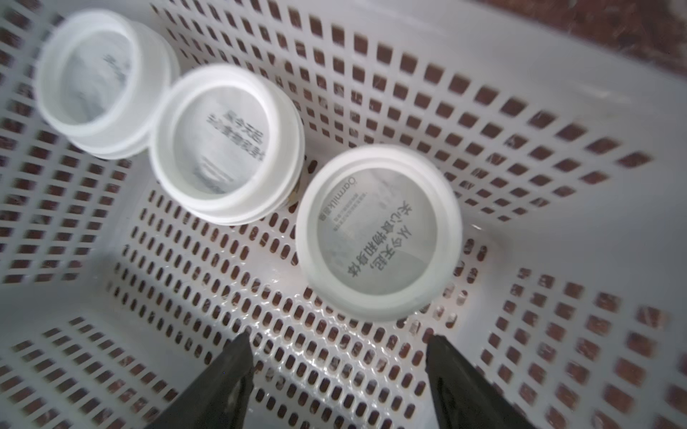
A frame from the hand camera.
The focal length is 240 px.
The distance separating the white perforated basket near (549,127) from the fingertips is 4 inches.
In the camera picture, the vertical way to aim at the yogurt jar near (380,224) is up.
The axial distance from the jaws to the yogurt jar near (380,224) is 1 inch.
